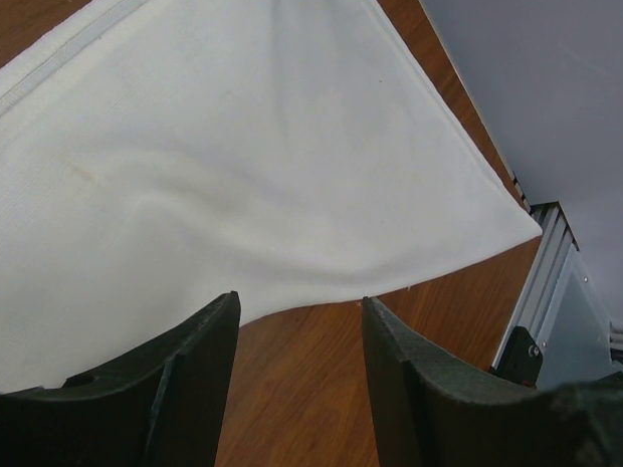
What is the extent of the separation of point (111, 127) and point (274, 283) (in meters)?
0.14

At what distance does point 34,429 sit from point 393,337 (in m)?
0.07

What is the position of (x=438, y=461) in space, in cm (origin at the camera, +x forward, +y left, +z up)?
(5.9, -1.9, -3.5)

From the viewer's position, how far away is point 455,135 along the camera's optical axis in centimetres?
41.8

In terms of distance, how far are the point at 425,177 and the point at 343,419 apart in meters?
0.23

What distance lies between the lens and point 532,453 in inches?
1.49

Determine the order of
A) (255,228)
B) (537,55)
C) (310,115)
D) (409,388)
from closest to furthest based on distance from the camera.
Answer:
(409,388), (255,228), (310,115), (537,55)

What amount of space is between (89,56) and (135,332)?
0.16 meters

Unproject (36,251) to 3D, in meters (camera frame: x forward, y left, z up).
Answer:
(0.199, 0.139, -0.009)

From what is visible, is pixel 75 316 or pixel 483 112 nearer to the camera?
pixel 75 316

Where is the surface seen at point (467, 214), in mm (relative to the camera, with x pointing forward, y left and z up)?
(423, -171, 21)

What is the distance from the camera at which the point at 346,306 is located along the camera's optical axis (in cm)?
31.6

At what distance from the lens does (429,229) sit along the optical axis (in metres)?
0.38

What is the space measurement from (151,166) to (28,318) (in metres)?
0.10

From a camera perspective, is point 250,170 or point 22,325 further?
point 250,170

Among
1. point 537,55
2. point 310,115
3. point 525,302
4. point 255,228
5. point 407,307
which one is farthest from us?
point 525,302

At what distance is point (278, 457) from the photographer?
0.27 metres

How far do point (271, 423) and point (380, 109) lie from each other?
0.890ft

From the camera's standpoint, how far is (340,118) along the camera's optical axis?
1.059 ft

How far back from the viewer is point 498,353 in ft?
1.46

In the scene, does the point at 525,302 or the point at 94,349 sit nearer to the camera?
the point at 94,349

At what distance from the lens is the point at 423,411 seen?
6.3cm

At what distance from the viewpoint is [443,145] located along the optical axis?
40.3 centimetres
